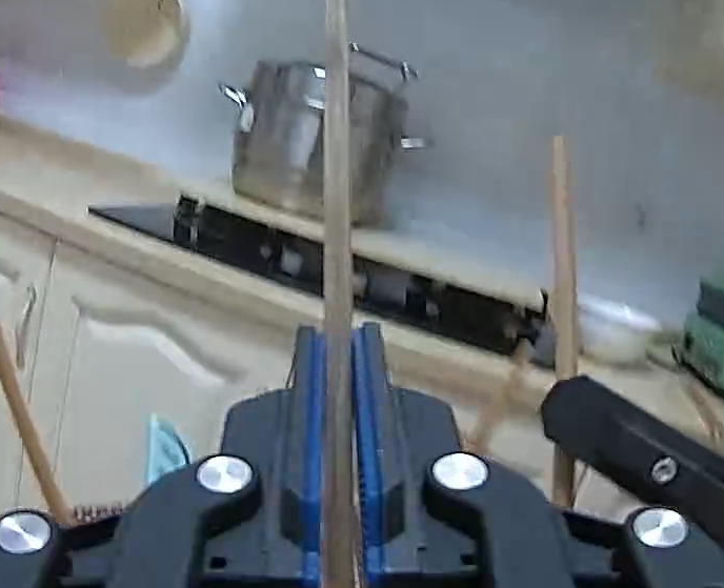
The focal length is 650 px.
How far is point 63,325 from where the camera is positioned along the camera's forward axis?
2.918ft

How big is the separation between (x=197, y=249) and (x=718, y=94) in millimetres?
1002

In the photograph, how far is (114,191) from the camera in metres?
1.119

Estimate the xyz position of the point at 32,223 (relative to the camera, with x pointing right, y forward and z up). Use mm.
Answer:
(-492, 876, 91)

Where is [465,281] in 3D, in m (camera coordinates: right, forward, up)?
(0.144, 0.895, 0.016)

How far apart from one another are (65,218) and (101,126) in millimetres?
679

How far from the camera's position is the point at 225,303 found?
82.7 cm

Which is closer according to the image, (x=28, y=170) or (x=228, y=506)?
(x=228, y=506)

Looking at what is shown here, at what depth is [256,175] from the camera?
1.014 m

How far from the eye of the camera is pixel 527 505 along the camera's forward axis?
0.077m

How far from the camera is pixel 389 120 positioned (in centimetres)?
101.6

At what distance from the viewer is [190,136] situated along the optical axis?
55.05 inches

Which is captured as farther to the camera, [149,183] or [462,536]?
[149,183]

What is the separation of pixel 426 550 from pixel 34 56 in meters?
1.746

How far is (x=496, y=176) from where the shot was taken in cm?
127.5

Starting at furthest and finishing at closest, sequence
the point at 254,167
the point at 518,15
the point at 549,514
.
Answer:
1. the point at 518,15
2. the point at 254,167
3. the point at 549,514

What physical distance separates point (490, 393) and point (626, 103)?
752 mm

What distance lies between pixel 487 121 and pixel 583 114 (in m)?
0.199

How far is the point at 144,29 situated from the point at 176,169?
1.135 feet

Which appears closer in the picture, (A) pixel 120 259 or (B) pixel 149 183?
(A) pixel 120 259

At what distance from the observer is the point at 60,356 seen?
89.8 centimetres

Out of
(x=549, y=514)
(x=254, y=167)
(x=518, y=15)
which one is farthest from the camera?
(x=518, y=15)

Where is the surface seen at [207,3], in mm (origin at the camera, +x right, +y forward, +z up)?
(-354, 1345, 658)
